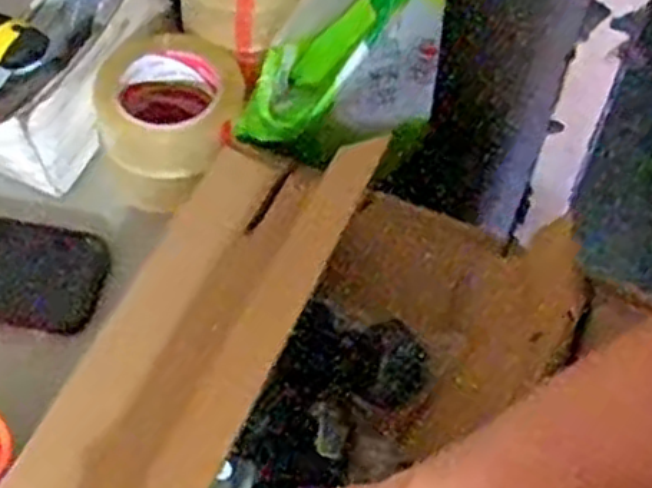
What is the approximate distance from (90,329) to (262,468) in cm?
21.6

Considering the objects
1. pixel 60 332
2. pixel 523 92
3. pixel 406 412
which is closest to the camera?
pixel 406 412

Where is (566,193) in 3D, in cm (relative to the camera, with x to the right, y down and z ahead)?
(20.0, -4.3, 83.4)

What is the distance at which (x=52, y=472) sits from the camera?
1.765 feet

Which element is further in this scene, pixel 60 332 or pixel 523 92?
pixel 523 92

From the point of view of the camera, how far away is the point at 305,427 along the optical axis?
1.786 ft

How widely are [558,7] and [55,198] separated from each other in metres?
0.408

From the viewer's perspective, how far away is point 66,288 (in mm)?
690

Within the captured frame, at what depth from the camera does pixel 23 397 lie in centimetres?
66.3

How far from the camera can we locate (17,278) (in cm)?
69.5

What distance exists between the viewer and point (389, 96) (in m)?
0.822

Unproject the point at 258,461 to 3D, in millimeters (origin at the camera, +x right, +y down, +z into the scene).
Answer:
(-38, 120, 534)

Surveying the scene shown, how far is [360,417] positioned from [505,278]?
0.147 metres

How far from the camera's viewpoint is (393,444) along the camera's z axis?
550 mm

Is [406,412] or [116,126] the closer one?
[406,412]

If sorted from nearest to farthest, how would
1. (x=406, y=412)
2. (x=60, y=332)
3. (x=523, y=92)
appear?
(x=406, y=412)
(x=60, y=332)
(x=523, y=92)

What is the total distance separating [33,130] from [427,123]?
35.2cm

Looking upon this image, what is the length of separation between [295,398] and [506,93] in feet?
1.157

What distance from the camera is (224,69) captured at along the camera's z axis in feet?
2.417

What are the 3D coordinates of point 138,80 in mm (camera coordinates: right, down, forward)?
(-150, -131, 743)

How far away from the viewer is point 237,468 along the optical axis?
0.531 meters

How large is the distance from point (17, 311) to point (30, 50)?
0.195 m
